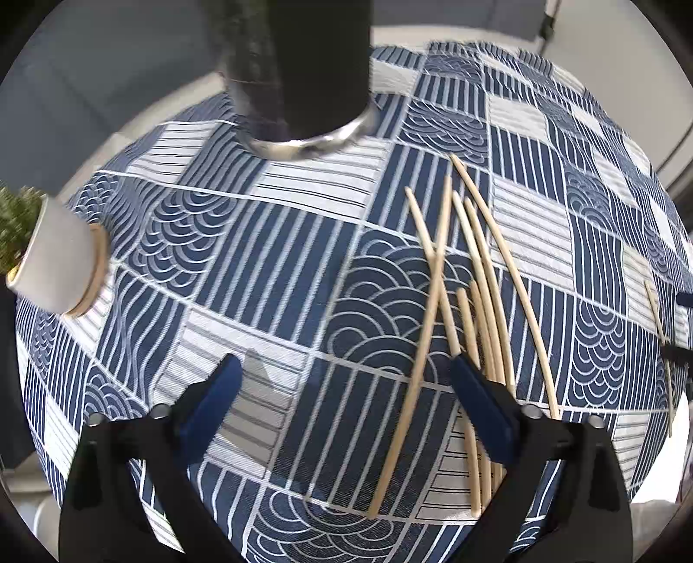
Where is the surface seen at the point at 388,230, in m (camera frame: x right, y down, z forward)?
(0.023, -0.028, 0.143)

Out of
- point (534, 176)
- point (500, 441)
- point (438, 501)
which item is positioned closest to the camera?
point (500, 441)

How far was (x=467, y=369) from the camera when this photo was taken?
3.61 inches

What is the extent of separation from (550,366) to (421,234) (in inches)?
4.32

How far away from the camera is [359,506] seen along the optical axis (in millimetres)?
95

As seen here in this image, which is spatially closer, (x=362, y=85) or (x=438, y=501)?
(x=438, y=501)

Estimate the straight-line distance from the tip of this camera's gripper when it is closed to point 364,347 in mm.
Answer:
13

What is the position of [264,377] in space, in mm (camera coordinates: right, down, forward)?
(-38, 45, 118)

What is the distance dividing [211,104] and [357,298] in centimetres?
24.4

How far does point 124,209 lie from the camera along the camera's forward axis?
15.7 cm

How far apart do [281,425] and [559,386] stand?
15.5cm

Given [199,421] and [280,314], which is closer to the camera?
[199,421]

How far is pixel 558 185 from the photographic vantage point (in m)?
0.16

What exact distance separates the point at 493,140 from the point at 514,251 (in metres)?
0.11

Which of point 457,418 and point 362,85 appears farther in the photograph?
point 362,85

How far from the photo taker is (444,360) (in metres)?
0.12

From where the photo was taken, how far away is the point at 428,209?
14.8cm

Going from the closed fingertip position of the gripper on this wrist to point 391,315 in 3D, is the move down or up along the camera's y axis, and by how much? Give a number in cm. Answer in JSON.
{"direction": "up", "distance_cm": 1.9}

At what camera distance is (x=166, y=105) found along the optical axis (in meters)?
0.22

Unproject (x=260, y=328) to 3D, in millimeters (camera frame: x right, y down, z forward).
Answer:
(-42, 22, 126)

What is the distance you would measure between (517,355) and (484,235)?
2.83 inches

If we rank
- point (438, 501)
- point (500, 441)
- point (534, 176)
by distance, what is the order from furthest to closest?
1. point (534, 176)
2. point (438, 501)
3. point (500, 441)

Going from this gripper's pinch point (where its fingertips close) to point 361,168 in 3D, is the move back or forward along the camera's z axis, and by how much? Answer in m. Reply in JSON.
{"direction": "forward", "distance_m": 0.029}

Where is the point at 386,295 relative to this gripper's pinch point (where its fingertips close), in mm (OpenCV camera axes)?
(21, -29, 0)

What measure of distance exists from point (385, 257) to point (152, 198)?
7.01 inches

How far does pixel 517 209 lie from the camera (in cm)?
14.8

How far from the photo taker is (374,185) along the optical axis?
0.506 ft
